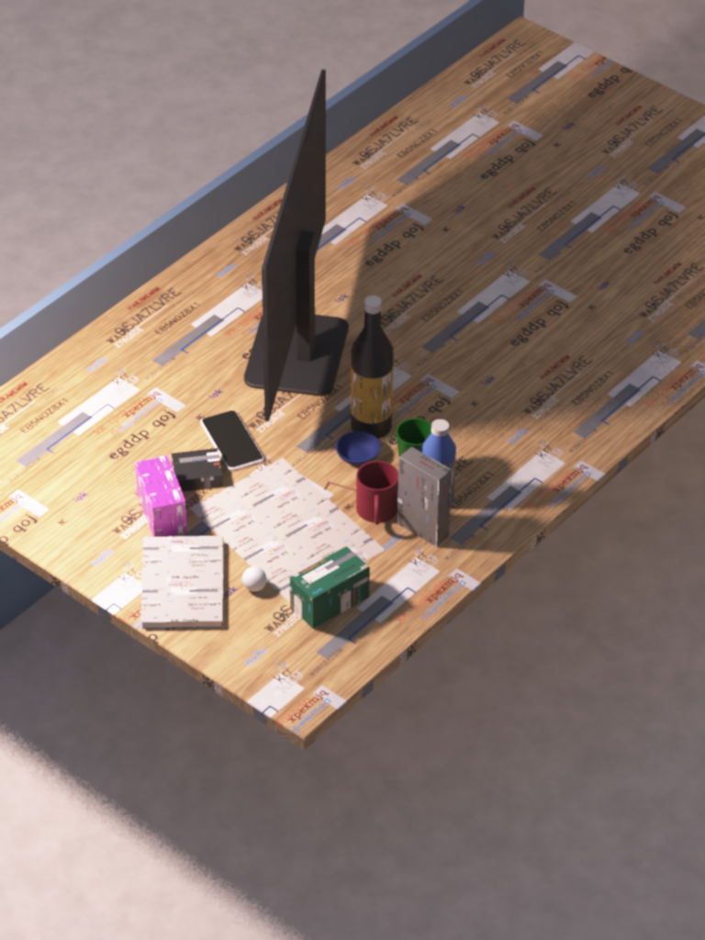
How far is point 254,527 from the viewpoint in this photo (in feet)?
16.967

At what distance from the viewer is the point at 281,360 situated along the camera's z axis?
17.359 feet

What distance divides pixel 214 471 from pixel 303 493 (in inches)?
6.48

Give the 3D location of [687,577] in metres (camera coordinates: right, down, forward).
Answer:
(0.682, 0.220, 5.934)

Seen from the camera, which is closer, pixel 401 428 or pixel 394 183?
pixel 401 428

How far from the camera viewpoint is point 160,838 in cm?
544.0

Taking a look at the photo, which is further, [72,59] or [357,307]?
[72,59]

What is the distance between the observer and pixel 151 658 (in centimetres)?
576.6

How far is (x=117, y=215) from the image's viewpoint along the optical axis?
22.198 ft

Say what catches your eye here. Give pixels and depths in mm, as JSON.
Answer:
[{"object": "mug", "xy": [376, 491], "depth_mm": 5127}, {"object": "ball", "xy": [254, 578], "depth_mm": 5029}]

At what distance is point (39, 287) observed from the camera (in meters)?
6.578

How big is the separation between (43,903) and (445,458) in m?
1.111

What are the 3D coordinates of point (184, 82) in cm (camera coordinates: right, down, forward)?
(-41.3, -95.0, 713.9)

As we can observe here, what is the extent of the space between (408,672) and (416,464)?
80.4cm

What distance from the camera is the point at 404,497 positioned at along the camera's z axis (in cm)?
512.2

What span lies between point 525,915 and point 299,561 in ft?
2.613

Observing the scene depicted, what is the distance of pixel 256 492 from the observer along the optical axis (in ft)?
17.176

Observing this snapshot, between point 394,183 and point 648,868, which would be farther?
point 394,183
